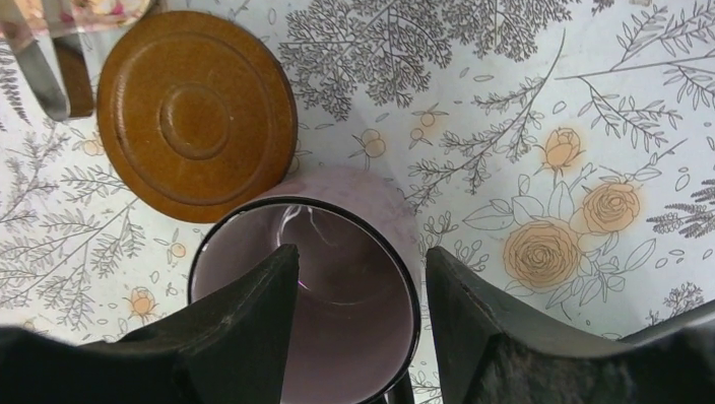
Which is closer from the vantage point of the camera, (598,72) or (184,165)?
(598,72)

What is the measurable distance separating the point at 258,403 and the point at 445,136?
162 mm

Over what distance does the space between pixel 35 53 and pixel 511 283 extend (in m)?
0.28

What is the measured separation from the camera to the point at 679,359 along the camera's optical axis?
0.03 m

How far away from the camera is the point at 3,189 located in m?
0.27

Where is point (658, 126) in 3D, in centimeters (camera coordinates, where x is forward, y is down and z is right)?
(20.5, -3.6, 14.3)

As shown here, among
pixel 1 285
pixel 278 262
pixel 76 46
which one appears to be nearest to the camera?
pixel 278 262

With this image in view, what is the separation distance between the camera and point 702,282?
22.0 centimetres

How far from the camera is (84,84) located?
22.4cm

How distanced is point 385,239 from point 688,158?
16.5 centimetres

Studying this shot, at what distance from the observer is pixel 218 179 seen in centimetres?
23.7

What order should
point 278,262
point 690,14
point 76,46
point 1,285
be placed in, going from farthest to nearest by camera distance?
1. point 1,285
2. point 76,46
3. point 690,14
4. point 278,262

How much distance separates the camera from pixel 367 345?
19.9 centimetres

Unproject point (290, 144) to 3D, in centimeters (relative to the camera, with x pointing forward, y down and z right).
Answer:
(22.4, -2.9, -3.4)

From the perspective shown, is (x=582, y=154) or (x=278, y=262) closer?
(x=278, y=262)

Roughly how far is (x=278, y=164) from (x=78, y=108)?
0.344 feet

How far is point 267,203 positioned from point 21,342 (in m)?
0.12

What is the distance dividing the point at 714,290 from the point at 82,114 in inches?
13.26

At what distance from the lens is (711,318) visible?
0.732 feet

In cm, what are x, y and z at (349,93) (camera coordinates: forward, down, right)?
(22.4, -5.5, -0.4)

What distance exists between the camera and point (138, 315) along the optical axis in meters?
0.28

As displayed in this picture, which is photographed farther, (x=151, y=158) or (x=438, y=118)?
(x=151, y=158)

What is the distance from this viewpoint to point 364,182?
20.5cm
